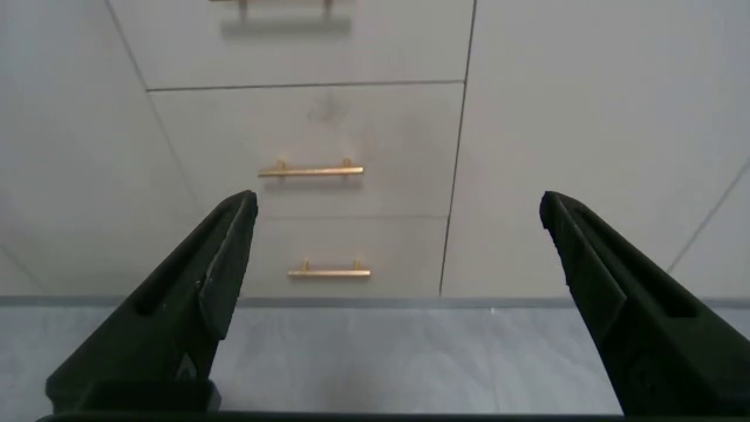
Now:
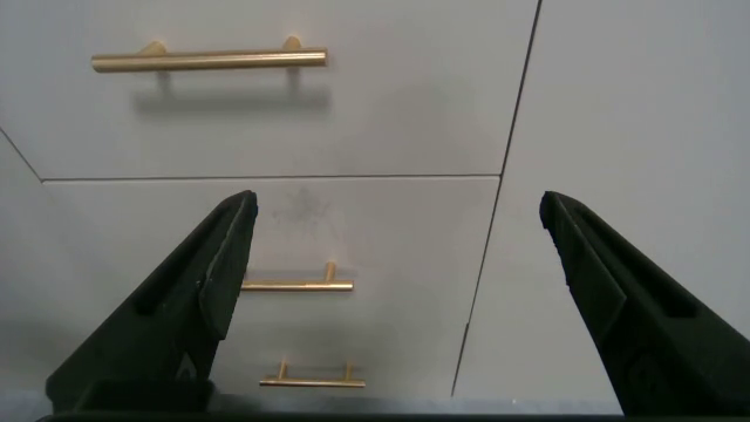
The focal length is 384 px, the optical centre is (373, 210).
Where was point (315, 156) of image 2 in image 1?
[339, 67]
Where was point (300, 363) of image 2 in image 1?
[319, 260]
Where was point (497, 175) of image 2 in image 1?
[461, 81]
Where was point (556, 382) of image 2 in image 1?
[522, 282]
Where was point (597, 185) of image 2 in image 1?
[531, 91]
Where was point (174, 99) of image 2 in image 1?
[249, 23]
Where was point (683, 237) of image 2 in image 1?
[599, 136]
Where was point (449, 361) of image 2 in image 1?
[436, 257]
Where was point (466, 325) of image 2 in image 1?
[448, 217]
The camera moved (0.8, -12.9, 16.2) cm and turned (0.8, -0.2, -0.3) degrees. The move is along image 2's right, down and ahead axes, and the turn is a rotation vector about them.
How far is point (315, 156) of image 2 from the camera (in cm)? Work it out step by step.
Match in image 1: (339, 67)
Lens distortion: small
Without the rotation = (339, 67) rotated by (-0.8, 0.2, 0.3) degrees = (341, 73)
Parallax in y = 73 - 156 = -83 px
Pixels from centre = 73 - 210 = -137 px
Depth = (focal length * move down - pixels from centre * move ahead) / parallax = (384 * (-12.9) - (-137) * 16.2) / (-83) = (-4953.6 - (-2219.4)) / (-83) = -2734.2 / (-83) = 32.9 cm
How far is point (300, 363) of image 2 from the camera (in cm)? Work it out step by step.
Match in image 1: (319, 260)
Lens distortion: small
Without the rotation = (319, 260) rotated by (-0.8, 0.2, 0.3) degrees = (320, 265)
Parallax in y = 265 - 363 = -98 px
Pixels from centre = 265 - 210 = 55 px
Depth = (focal length * move down - pixels from centre * move ahead) / parallax = (384 * (-12.9) - 55 * 16.2) / (-98) = (-4953.6 - 891) / (-98) = -5844.6 / (-98) = 59.6 cm
